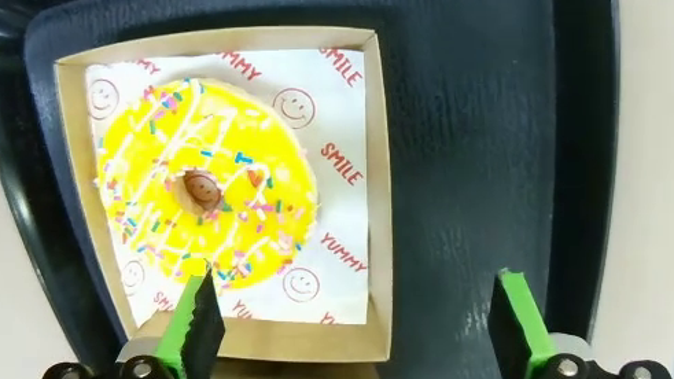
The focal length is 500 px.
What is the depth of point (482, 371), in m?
0.255
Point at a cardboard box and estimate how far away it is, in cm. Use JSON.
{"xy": [251, 339], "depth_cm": 22.6}
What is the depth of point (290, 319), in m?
0.226
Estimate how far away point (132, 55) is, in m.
0.186
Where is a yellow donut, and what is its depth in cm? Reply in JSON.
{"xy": [199, 133], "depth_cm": 18.5}
